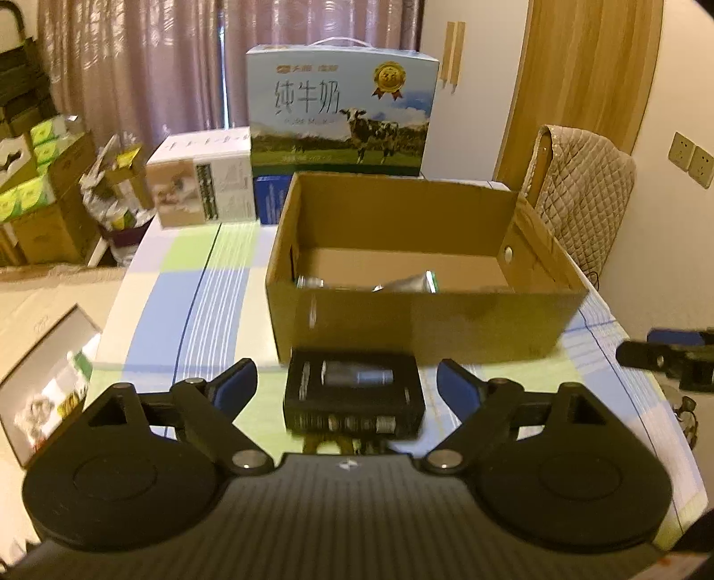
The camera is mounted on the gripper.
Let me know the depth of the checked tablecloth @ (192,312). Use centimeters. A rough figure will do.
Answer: Around 41 centimeters
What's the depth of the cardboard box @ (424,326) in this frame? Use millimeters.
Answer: Around 314 millimeters
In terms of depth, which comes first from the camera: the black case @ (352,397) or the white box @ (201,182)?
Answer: The black case
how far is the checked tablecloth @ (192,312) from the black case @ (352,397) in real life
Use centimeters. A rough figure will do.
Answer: Around 25 centimeters
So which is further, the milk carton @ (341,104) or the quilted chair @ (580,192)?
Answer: The quilted chair
